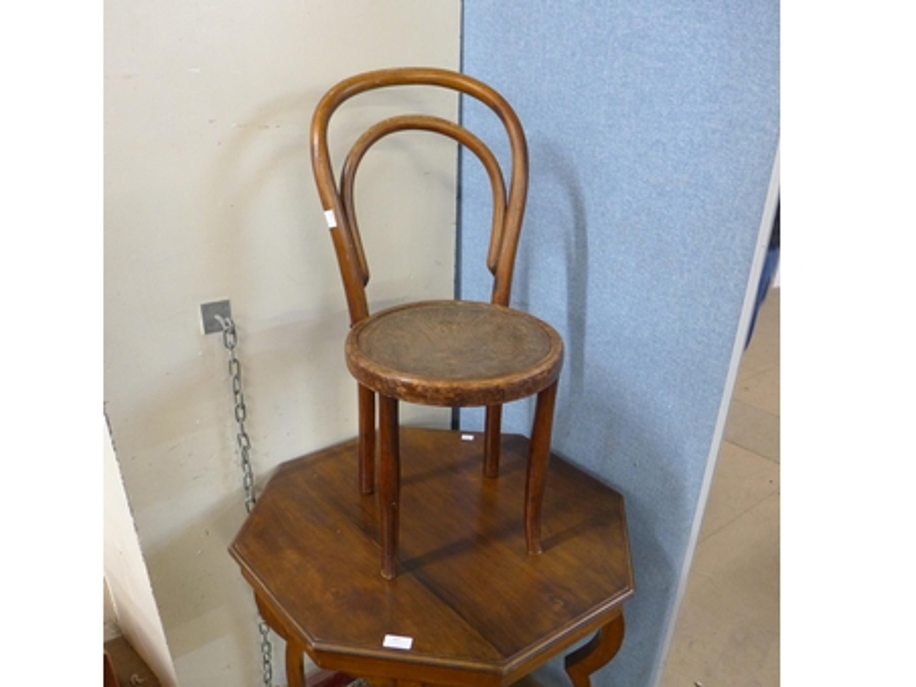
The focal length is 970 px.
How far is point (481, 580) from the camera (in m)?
1.507
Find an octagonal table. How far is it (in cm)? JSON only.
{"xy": [438, 602], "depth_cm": 146.5}
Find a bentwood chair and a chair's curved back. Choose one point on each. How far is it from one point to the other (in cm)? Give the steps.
Bentwood chair: pixel (438, 329), depth ~ 148.3 cm
Chair's curved back: pixel (384, 128), depth ~ 150.0 cm
Difference in the image plane ~ 32.4 cm
Depth difference = 150.0 - 148.3 = 1.7 cm
Straight-line distance = sqrt(difference in the image plane**2 + depth difference**2) = sqrt(32.4**2 + 1.7**2) = 32.4 cm
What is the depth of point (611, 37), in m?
1.441
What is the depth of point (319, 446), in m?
1.814
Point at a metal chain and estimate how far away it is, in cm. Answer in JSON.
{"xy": [264, 629], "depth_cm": 188.9}
